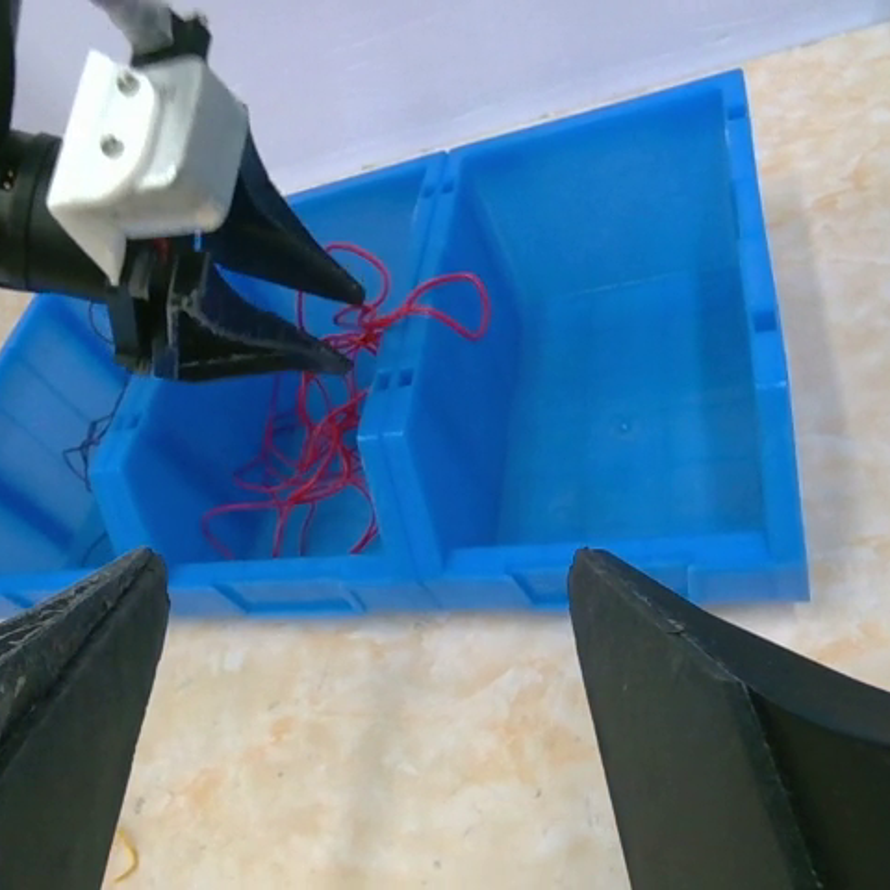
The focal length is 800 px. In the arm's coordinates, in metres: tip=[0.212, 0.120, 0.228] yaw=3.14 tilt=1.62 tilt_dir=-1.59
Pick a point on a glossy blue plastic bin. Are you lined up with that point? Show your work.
Glossy blue plastic bin: at (590, 431)
Where the gripper would land if lowered straight down: (618, 875)
Offset right in the image ≈ 0.029 m (measured parallel to the ground, though from here the point appears left of the landing spot)
Offset up in the image ≈ 0.211 m
Image right, in the arm's axes = (cos(yaw), sin(yaw)) = (cos(3.14), sin(3.14)) = (-1.000, 0.002)
Image up, in the arm's axes = (-sin(yaw), cos(yaw)) = (-0.002, -1.000)
Move = offset right · image right + offset up · image up = 0.029 · (-1.000, 0.002) + 0.211 · (-0.002, -1.000) = (-0.029, -0.211) m
New position = tip + move = (0.212, 0.120) + (-0.029, -0.211) = (0.183, -0.091) m
Distance to move = √((-0.029)² + (-0.211)²) = 0.213 m
Lined up (within 0.02 m)? 0.213 ≥ 0.02, so no
